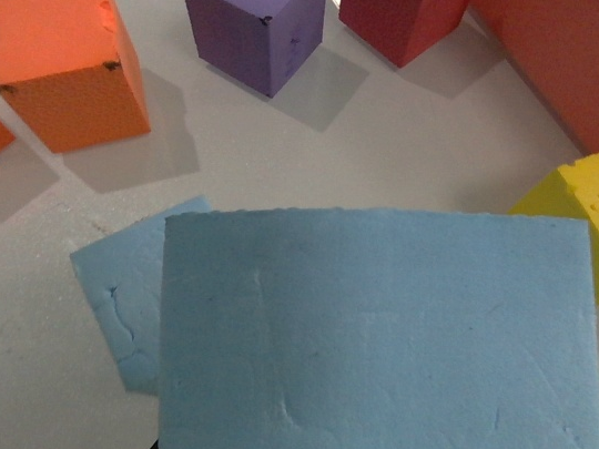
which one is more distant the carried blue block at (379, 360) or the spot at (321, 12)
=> My answer is the spot at (321, 12).
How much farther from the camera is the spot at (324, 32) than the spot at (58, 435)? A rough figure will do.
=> Estimated 109 mm.
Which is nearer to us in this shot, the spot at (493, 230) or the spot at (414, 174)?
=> That's the spot at (493, 230).
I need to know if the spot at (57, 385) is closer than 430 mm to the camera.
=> yes
